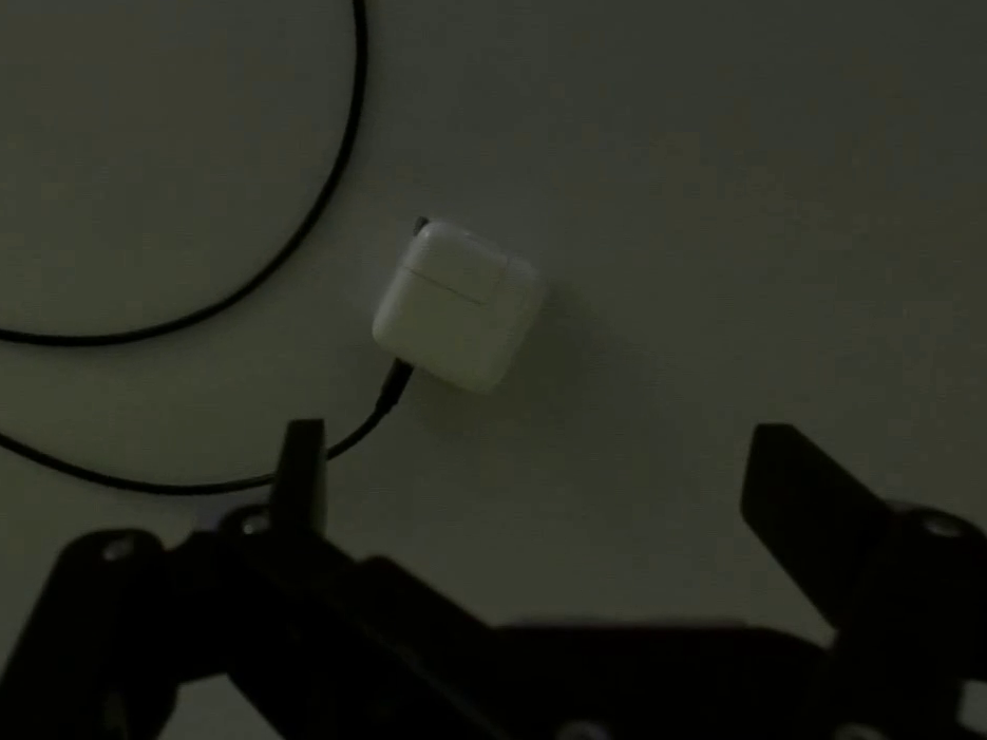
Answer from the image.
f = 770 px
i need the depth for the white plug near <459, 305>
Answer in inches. Roughly 9.5 inches
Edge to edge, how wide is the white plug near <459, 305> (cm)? Roughly 4.5 centimeters
